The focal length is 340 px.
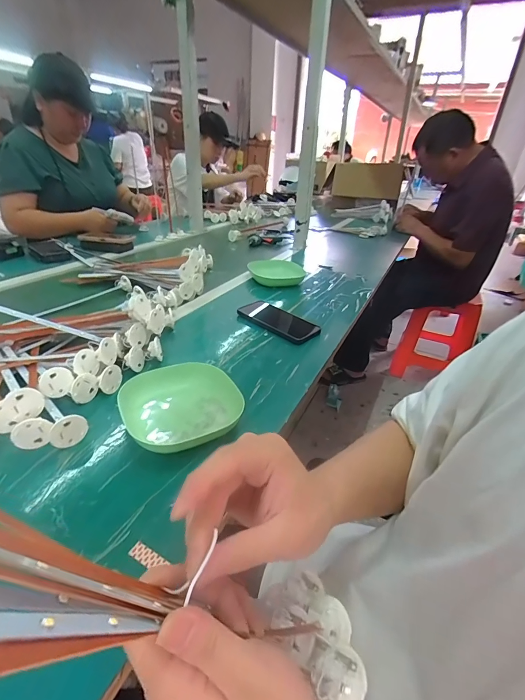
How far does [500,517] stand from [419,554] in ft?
0.261

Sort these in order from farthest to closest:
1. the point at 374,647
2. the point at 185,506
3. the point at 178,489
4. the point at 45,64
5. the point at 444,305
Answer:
1. the point at 444,305
2. the point at 45,64
3. the point at 178,489
4. the point at 374,647
5. the point at 185,506

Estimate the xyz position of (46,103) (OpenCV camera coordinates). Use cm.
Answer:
(-76.4, -87.2, 119.7)

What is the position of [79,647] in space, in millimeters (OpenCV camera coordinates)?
(-62, 100, 114)

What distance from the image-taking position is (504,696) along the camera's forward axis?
0.611 ft

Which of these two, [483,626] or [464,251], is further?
[464,251]

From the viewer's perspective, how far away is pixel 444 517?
24.6cm

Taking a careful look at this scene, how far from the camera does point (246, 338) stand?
0.622 m

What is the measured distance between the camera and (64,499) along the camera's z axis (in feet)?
1.075

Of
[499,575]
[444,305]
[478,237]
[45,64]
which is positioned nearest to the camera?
[499,575]

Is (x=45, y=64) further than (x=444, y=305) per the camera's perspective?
No

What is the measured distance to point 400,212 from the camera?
1636 millimetres

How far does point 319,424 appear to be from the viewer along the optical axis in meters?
1.511

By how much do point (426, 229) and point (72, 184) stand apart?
1.464m

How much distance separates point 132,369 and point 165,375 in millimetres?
63

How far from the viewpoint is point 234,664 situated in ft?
0.536

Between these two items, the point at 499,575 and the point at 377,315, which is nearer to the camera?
the point at 499,575

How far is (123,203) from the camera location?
1.490m

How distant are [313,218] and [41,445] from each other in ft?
5.999

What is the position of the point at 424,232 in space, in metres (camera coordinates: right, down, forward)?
(0.718, -0.522, 1.502)

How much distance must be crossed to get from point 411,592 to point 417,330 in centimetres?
179.7

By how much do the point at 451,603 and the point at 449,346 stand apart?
213.3cm

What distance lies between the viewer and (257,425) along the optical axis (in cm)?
44.0
